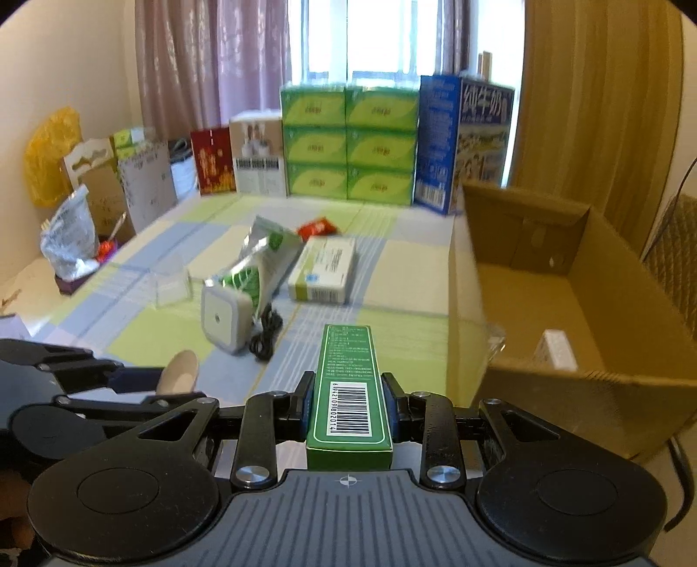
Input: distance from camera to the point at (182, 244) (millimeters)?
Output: The depth is 538 mm.
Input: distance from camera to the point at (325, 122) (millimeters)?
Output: The depth is 563 mm.
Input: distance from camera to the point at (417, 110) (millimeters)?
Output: The depth is 510 mm.
